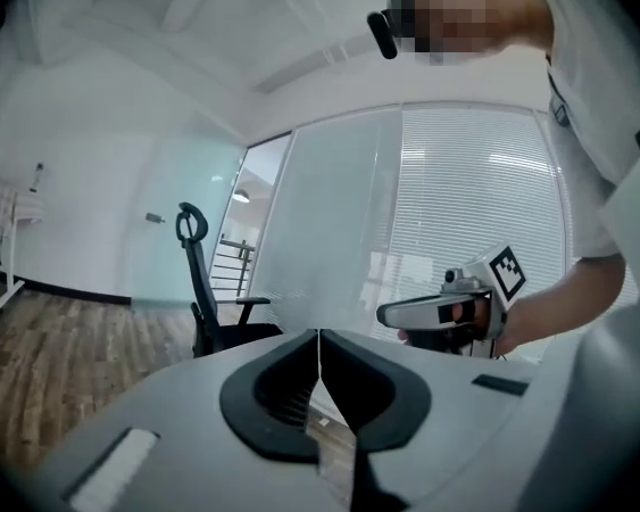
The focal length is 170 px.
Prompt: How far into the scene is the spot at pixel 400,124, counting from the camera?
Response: About 1.0 m

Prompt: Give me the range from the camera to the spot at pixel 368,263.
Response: About 1.0 m

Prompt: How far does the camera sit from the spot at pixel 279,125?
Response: About 1.7 m

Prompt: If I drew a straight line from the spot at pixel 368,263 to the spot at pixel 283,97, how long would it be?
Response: About 2.6 m

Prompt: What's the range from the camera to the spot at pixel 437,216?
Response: About 0.9 m

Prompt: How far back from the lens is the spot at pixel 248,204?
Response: About 2.2 m

